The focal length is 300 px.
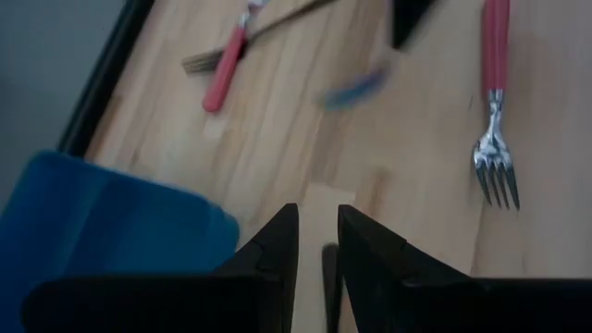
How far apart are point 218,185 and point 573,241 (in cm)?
27.7

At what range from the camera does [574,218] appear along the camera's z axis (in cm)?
20.8

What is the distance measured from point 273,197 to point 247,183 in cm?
2.9

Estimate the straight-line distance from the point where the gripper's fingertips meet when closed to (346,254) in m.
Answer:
0.018

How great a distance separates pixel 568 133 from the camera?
0.224 m

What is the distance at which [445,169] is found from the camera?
237 mm

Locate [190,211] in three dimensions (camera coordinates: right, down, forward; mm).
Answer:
(-100, 39, 278)

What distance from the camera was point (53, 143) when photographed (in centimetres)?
33.0

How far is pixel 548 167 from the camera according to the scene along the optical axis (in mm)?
221

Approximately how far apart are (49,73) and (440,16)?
0.448 m

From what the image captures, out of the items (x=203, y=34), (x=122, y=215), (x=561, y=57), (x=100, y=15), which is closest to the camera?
(x=561, y=57)

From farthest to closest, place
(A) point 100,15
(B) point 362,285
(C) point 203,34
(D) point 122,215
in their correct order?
1. (A) point 100,15
2. (C) point 203,34
3. (D) point 122,215
4. (B) point 362,285

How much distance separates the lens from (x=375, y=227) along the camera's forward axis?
0.285ft

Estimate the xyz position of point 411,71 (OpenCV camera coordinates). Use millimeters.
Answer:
(101, -87, 266)

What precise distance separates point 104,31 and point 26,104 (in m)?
0.130

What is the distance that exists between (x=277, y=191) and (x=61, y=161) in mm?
187

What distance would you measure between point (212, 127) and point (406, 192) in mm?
192

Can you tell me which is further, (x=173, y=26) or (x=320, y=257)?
(x=173, y=26)

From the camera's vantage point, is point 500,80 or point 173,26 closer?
point 500,80

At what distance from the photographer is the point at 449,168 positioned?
0.236m

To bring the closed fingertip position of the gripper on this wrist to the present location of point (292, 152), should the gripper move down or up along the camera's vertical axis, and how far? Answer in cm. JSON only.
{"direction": "up", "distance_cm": 3.4}

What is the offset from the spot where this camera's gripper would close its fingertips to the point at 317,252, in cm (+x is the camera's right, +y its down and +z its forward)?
(0.6, 4.8, 13.2)

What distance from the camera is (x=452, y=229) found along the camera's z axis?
22.4 cm

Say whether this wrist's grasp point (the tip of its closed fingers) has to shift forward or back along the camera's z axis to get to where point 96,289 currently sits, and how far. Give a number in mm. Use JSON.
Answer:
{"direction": "back", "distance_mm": 75}

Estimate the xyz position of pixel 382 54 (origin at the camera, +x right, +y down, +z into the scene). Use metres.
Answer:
(0.078, -0.107, 0.277)

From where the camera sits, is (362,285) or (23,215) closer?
(362,285)

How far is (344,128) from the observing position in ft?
0.872
